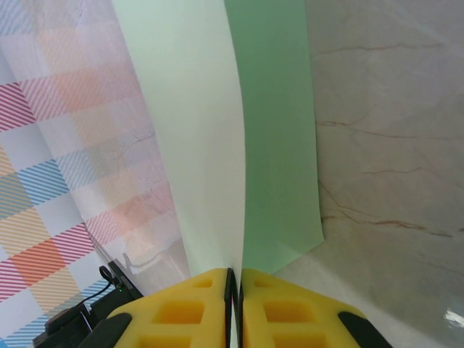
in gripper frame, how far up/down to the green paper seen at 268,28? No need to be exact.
You'd move 0.07 meters up.

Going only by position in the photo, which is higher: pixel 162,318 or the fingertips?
In the photo, the fingertips appear higher than pixel 162,318.

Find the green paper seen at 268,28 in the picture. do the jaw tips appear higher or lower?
The jaw tips are lower in the picture.

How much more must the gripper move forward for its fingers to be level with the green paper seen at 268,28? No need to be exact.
0.01 meters in the pointing direction.

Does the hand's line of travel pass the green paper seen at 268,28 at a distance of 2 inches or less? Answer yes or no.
No

